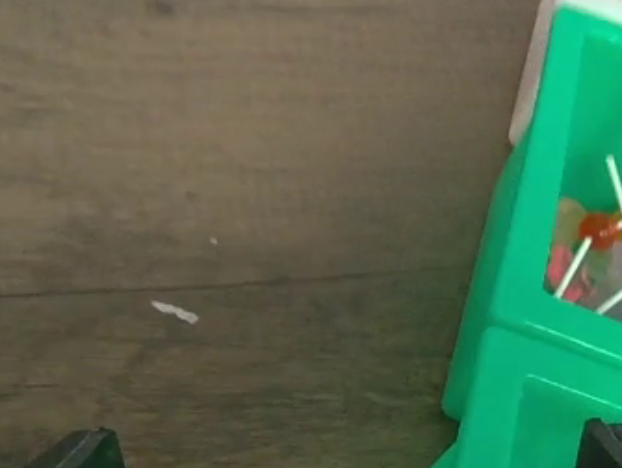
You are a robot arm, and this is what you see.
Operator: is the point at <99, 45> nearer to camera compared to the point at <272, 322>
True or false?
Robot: False.
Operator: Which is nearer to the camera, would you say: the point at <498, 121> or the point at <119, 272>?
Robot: The point at <119, 272>.
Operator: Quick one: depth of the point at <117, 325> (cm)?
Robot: 22.8 cm.
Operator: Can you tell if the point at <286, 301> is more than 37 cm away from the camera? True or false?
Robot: False.
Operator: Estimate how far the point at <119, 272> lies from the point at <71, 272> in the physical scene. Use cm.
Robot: 1.5 cm.
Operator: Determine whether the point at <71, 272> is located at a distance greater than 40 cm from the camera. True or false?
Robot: False.
